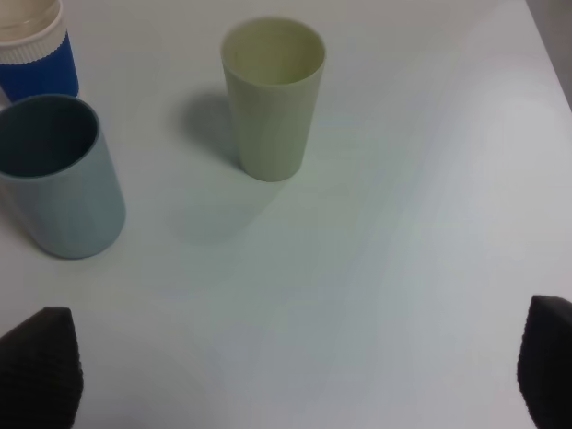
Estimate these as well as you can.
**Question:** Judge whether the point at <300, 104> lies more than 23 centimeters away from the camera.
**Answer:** Yes

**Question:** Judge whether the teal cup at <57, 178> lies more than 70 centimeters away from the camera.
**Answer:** No

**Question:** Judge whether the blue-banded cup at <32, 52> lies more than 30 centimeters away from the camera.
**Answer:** Yes

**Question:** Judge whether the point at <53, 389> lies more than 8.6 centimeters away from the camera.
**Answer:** Yes

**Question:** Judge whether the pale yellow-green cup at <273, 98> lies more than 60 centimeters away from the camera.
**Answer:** No

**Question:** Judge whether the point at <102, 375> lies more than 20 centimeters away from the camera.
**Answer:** Yes

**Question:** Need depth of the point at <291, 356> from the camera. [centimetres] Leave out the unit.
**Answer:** 35.6

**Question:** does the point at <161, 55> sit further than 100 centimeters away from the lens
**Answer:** No

